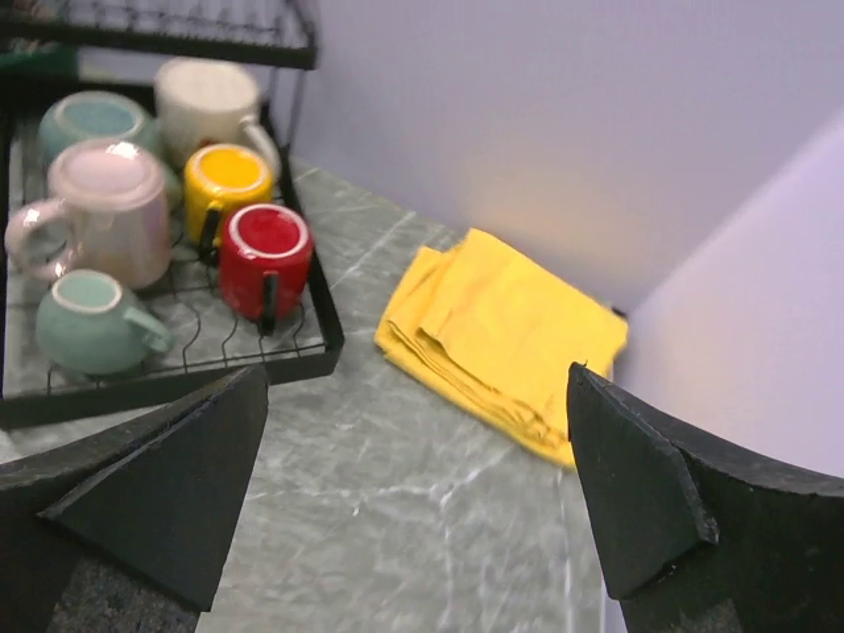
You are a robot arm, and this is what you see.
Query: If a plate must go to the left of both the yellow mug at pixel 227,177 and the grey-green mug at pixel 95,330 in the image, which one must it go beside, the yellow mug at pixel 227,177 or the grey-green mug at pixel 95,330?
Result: The grey-green mug.
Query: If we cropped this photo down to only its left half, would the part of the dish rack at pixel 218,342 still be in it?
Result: Yes.
